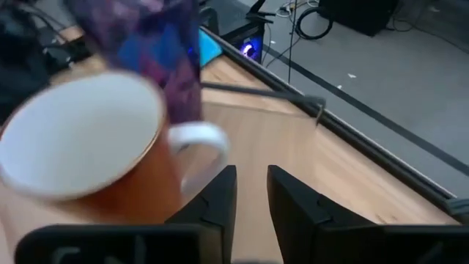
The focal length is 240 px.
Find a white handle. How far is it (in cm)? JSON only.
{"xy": [189, 133], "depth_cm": 15.7}
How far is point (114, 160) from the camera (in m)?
0.12
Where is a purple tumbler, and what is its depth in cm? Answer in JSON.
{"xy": [142, 31], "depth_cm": 14.5}
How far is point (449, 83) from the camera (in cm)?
175.0
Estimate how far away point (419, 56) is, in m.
1.94
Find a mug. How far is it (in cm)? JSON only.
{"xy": [91, 143], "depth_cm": 12.7}
